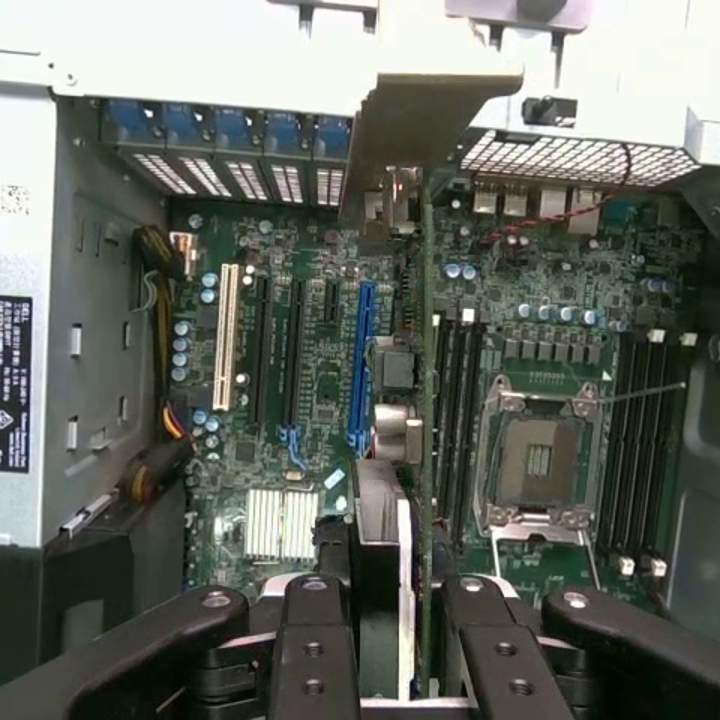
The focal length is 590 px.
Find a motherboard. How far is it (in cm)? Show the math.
Pixel: (563, 341)
Edges: (170, 385), (680, 399)
Span in the image = √((680 - 170)² + (399 - 385)²) = 510 px
True span ≈ 31.7 cm
Depth = focal length · true span / span in the image = 590 · 31.7 / 510 = 36.7 cm
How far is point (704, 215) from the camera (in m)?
0.309
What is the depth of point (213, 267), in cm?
35.4
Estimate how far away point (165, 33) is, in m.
0.360
